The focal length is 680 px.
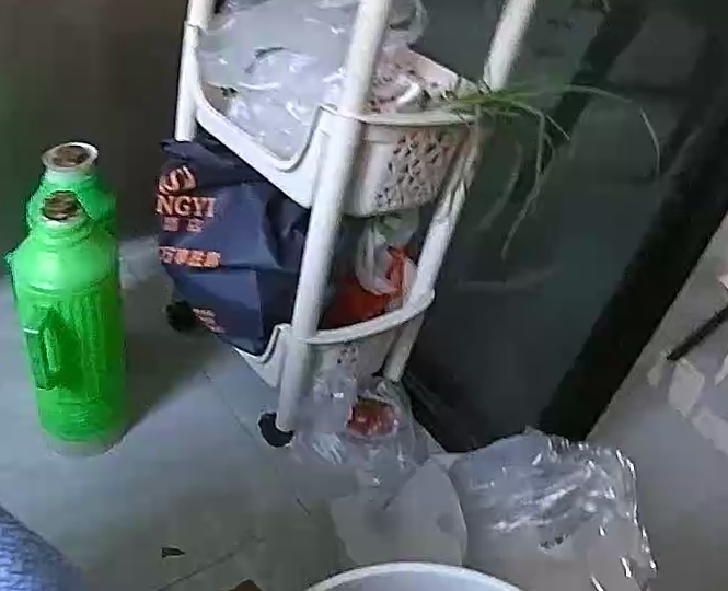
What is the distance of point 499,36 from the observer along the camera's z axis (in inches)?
28.39

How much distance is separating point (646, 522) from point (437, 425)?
0.396m

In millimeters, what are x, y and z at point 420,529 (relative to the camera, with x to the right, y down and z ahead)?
(62, 254, 705)

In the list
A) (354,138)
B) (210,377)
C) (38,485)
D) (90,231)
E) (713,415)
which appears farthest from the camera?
(713,415)

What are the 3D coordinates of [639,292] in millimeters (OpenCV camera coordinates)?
(302, -14, 707)

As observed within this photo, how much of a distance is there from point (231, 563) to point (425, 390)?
0.397 m

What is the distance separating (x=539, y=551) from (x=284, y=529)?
0.330 m

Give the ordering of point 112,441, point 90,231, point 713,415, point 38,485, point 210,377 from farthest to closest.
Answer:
point 713,415, point 210,377, point 112,441, point 38,485, point 90,231

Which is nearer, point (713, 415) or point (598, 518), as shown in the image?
point (598, 518)

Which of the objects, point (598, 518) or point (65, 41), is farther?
point (65, 41)

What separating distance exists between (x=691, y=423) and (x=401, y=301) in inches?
28.39

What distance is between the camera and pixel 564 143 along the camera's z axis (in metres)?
0.723

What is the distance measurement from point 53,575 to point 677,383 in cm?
139.5

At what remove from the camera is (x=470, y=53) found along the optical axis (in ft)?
2.546

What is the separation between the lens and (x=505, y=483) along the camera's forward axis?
0.778 m

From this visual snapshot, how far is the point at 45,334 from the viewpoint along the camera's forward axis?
2.381 feet

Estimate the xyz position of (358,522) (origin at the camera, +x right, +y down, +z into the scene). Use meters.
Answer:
(-0.008, 0.271, 0.776)

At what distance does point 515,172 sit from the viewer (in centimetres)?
78.8

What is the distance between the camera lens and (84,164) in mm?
793

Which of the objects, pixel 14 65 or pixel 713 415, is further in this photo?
pixel 713 415

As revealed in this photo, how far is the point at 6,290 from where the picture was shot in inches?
42.21

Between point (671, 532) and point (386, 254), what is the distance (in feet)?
2.155

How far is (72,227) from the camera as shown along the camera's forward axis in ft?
2.302
